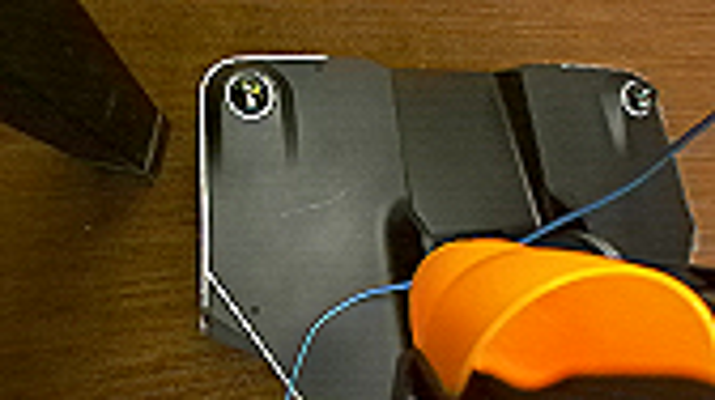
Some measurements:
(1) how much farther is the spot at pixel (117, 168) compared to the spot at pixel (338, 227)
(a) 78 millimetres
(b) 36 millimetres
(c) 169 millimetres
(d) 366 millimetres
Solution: a
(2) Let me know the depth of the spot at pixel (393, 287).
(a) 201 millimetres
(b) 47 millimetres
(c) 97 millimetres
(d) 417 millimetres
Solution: d
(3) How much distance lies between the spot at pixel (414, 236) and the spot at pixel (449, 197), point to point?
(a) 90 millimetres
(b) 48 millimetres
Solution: a
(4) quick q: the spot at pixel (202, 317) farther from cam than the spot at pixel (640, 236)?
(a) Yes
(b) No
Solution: b
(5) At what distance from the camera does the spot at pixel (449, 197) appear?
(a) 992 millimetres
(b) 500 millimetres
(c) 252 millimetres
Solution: b
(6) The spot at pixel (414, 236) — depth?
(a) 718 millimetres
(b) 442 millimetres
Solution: b
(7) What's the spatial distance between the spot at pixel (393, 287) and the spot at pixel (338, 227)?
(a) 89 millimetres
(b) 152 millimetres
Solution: a
